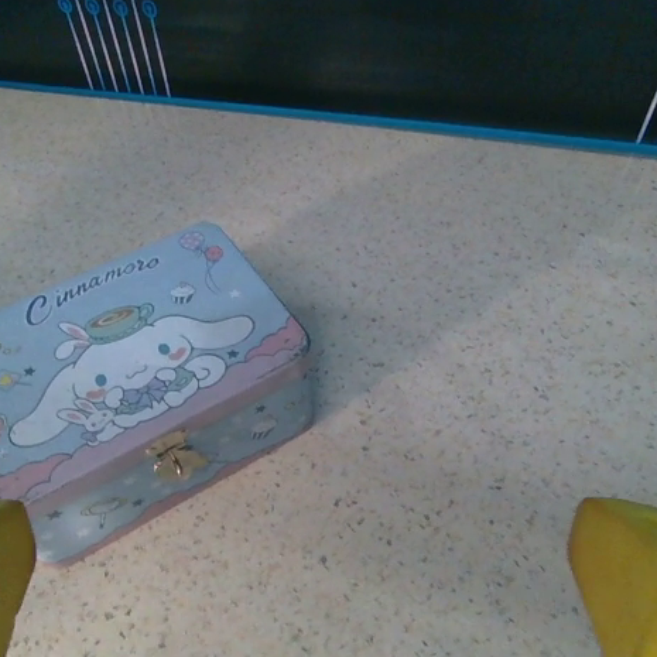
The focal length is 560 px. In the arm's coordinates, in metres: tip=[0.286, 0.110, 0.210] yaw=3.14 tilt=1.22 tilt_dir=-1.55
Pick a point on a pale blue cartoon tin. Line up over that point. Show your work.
Pale blue cartoon tin: at (122, 389)
Where the gripper would land: below the picture
Error right in the picture ≈ -0.095 m
Error up in the picture ≈ 0.125 m
Picture right, in the arm's axes = (cos(yaw), sin(yaw)) = (cos(3.14), sin(3.14)) = (-1.000, 0.002)
Picture up, in the arm's axes = (-sin(yaw), cos(yaw)) = (-0.002, -1.000)
Move = error right * picture right + error up * picture up = -0.095 * (-1.000, 0.002) + 0.125 * (-0.002, -1.000) = (0.095, -0.125) m
New position = tip + move = (0.286, 0.110) + (0.095, -0.125) = (0.381, -0.015) m
Distance to move = sqrt(0.095^2 + (-0.125)^2) = 0.157 m
Lined up before the move (within 0.02 m)? 0.157 >= 0.02, so no
